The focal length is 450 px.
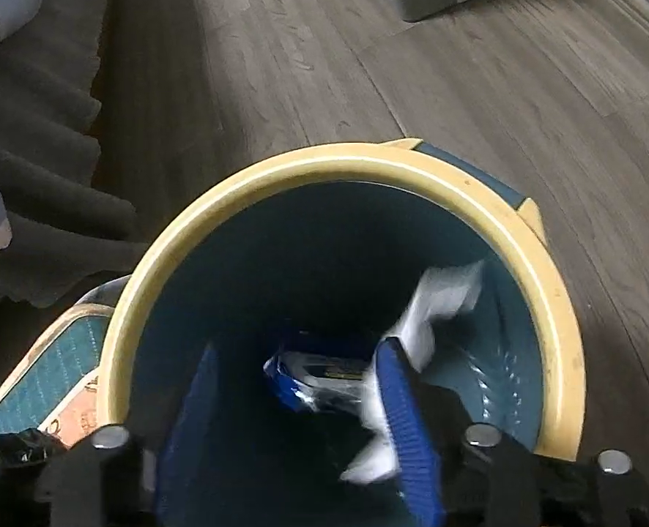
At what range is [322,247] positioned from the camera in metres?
0.306

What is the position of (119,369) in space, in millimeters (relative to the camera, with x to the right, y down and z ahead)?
(-123, 66, 249)

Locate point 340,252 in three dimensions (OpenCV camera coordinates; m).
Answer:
(0.011, -0.007, 0.313)

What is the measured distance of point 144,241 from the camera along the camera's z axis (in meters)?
0.622

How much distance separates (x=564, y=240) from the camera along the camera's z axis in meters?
0.434

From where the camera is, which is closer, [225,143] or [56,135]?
[56,135]

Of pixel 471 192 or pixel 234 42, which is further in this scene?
pixel 234 42

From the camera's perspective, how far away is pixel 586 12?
51.4cm

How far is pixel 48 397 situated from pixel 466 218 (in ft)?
1.087

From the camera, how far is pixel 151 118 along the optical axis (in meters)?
0.784

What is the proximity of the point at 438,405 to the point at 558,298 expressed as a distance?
11.2cm

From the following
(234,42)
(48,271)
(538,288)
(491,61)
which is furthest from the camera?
(234,42)

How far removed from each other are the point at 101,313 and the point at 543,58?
0.605 m

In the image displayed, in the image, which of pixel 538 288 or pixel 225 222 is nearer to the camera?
pixel 538 288

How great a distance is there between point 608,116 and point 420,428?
21.39 inches

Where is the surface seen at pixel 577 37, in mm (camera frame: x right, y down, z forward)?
(365, -313, 507)

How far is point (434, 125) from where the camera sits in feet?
1.790

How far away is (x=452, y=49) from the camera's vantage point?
580mm

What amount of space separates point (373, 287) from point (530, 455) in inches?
10.94

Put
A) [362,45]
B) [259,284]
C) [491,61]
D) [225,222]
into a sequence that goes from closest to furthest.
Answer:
[225,222], [259,284], [491,61], [362,45]

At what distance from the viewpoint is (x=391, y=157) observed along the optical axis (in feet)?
0.743

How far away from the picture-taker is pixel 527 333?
19.8 centimetres

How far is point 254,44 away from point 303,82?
0.177m
